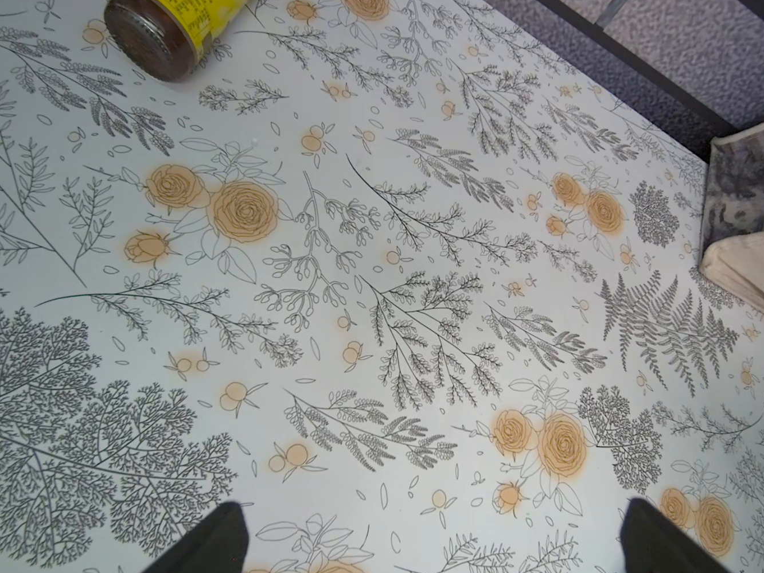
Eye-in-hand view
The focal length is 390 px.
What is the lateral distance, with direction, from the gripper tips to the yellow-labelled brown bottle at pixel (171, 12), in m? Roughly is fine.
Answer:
0.14 metres left
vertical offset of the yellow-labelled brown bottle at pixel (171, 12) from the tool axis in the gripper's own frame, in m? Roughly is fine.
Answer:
0.12 metres up
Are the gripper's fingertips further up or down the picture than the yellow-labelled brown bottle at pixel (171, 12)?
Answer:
down
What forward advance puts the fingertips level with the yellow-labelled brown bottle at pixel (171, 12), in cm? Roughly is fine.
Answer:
20 centimetres
